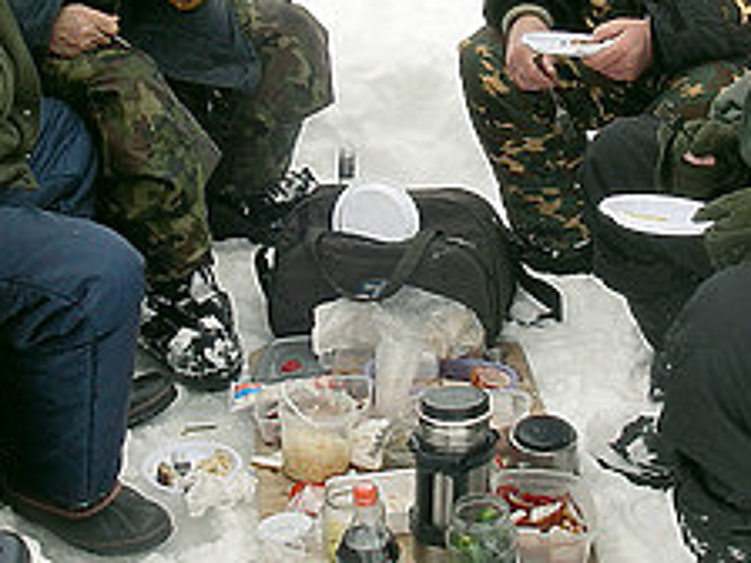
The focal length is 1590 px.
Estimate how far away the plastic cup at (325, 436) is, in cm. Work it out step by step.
Edge pixels: (320, 376), (320, 484)
Real size ≈ 22.7 cm
Size in the image = 484 - 376 = 108 px
Distance from the camera = focal length * real size / size in the image = 1590 * 22.7 / 108 = 334.2 cm
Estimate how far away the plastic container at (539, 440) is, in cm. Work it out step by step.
Edge pixels: (508, 443), (578, 443)
Real size ≈ 14.1 cm
Size in the image = 578 - 508 = 70 px
Distance from the camera = focal length * real size / size in the image = 1590 * 14.1 / 70 = 320.3 cm
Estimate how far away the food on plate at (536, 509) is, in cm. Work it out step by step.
Edge pixels: (497, 488), (587, 529)
Real size ≈ 18.9 cm
Size in the image = sqrt((587 - 497)^2 + (529 - 488)^2) = 99 px
Distance from the camera = focal length * real size / size in the image = 1590 * 18.9 / 99 = 303.5 cm
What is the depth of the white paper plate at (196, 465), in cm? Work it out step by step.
Edge pixels: (142, 478), (234, 449)
Real size ≈ 20.7 cm
Size in the image = sqrt((234 - 142)^2 + (478 - 449)^2) = 96 px
Distance from the camera = focal length * real size / size in the image = 1590 * 20.7 / 96 = 342.8 cm
